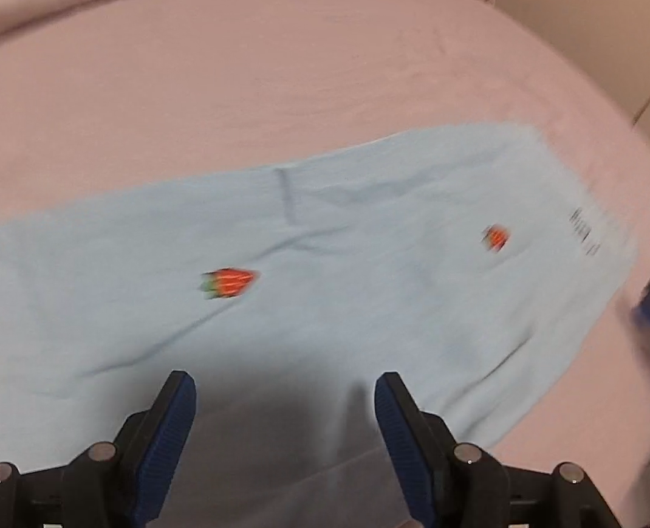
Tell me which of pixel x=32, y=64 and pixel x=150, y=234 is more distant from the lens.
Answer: pixel x=32, y=64
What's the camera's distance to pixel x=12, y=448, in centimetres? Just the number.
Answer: 8.3
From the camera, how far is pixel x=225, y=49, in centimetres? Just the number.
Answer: 24.0
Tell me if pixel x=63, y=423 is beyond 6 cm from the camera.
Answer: yes
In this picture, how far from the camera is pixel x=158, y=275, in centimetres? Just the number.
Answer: 13.3
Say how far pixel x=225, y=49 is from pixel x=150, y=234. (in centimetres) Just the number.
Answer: 17.8
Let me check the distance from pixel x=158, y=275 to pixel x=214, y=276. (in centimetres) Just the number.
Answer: 2.2
